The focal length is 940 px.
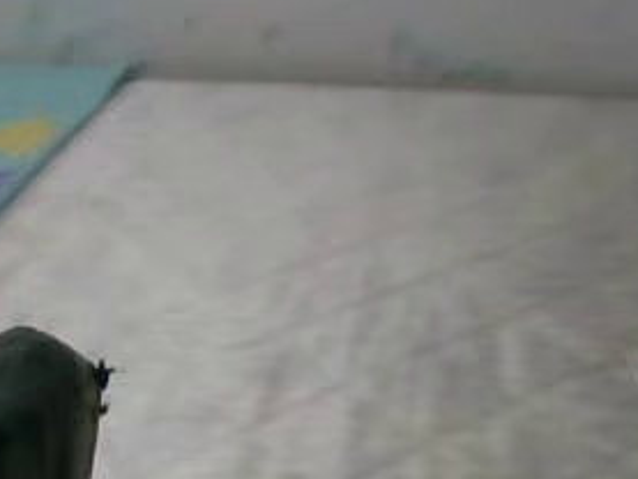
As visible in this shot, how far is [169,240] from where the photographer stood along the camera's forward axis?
3.241 feet

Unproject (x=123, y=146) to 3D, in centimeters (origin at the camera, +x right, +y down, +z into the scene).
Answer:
(-24.7, -11.5, 121.8)

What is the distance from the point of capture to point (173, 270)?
0.928 m

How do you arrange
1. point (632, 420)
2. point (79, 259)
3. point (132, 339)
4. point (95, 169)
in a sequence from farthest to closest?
1. point (95, 169)
2. point (79, 259)
3. point (132, 339)
4. point (632, 420)

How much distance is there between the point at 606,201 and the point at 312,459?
53.7 cm

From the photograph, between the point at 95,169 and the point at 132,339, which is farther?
the point at 95,169

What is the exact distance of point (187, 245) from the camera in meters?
0.977

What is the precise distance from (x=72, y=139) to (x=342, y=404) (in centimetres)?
65.9

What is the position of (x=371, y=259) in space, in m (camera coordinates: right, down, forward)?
(0.053, 0.021, 0.944)

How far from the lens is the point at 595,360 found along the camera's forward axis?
0.787 m

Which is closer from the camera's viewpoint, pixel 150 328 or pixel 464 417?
pixel 464 417

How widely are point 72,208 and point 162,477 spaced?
0.475 metres

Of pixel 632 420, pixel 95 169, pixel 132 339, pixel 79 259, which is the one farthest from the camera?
pixel 95 169

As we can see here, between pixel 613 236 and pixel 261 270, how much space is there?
0.368 m

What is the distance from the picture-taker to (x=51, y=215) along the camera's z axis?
1.046m

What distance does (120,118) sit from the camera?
1.310 meters

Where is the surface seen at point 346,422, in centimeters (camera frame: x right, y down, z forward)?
(2.1, 14.2, 71.6)

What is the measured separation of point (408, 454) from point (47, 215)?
0.546 m

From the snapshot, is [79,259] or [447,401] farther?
[79,259]

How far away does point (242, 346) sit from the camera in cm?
81.0

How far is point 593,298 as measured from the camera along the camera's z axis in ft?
2.867

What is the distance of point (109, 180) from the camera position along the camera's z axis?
1.124 m

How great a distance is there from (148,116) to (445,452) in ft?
2.542
